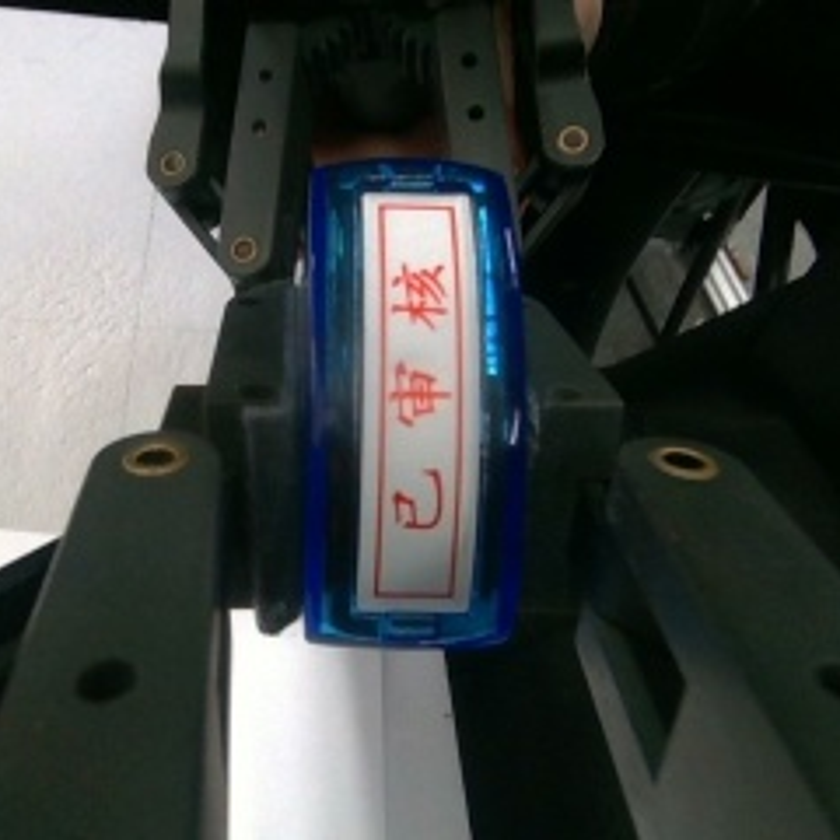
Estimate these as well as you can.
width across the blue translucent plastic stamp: 2.4 cm
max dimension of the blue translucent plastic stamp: 5.8 cm
